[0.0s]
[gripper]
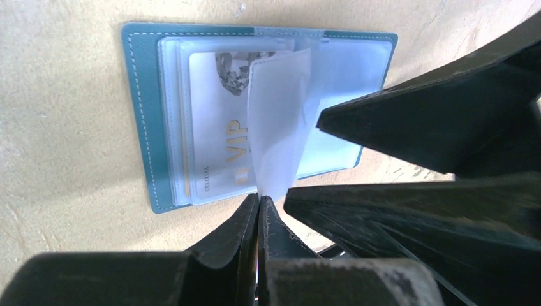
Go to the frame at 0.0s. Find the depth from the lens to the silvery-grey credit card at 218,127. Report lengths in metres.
Approx. 0.152 meters
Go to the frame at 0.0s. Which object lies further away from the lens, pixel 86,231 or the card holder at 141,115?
Pixel 86,231
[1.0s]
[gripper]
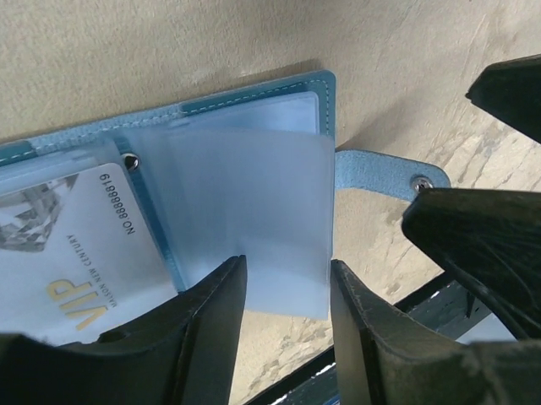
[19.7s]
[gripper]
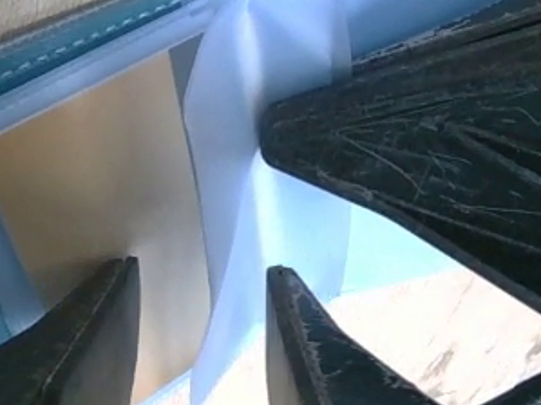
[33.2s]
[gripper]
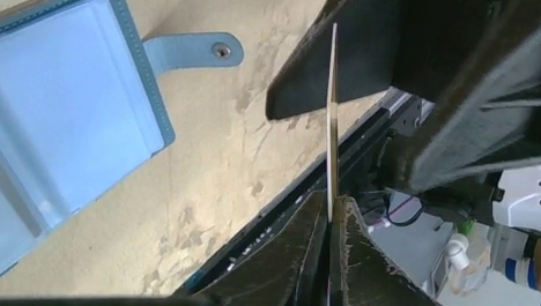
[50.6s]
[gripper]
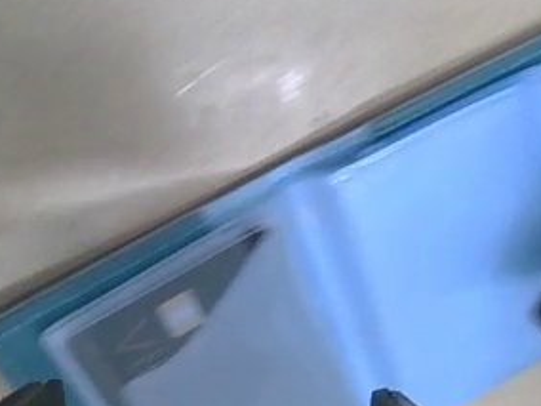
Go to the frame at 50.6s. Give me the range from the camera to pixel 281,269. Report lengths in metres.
Approx. 0.197 meters
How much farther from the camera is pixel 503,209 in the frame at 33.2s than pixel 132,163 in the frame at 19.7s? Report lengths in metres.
0.295 meters
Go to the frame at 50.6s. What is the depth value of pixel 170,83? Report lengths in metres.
Approx. 0.175 meters
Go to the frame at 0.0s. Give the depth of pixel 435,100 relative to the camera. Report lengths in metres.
Approx. 0.119 meters
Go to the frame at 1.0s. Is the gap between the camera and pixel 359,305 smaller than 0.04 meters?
No
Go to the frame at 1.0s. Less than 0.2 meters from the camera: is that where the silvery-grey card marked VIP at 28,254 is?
Yes
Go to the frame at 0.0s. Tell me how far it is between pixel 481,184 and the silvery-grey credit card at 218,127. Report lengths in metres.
Approx. 0.120 meters
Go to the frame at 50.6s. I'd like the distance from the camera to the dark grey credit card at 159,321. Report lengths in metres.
Approx. 0.191 meters
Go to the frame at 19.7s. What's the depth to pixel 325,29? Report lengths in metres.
Approx. 0.147 meters
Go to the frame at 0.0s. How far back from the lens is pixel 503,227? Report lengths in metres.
Approx. 0.065 meters
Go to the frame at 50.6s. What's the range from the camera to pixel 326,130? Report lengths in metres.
Approx. 0.194 meters
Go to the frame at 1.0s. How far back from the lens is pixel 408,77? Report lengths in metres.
Approx. 0.161 meters
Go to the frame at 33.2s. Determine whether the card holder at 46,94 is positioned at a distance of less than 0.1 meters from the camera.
No
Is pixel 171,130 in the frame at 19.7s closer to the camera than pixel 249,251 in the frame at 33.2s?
Yes
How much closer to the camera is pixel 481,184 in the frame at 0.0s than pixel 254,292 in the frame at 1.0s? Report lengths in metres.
0.100 meters
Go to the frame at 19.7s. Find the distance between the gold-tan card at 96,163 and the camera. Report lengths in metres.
Approx. 0.140 meters
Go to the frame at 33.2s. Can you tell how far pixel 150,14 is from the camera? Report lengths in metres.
Approx. 0.279 meters
